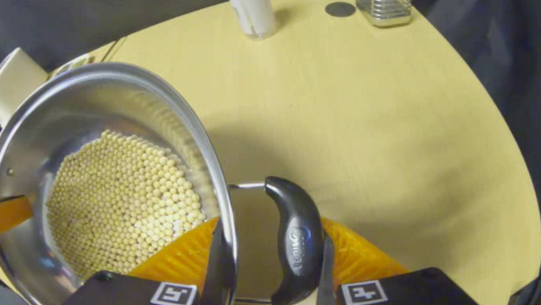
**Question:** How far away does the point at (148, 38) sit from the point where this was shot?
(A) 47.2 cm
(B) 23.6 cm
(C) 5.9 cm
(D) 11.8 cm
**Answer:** A

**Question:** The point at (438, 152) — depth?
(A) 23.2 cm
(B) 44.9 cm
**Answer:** A

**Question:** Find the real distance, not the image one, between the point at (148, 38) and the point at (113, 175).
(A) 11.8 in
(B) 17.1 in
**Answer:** B

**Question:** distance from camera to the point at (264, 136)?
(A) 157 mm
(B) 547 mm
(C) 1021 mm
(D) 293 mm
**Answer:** D

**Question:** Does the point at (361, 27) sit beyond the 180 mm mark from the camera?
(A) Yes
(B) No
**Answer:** A

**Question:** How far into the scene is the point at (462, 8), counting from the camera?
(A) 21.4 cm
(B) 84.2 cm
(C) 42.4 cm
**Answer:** C

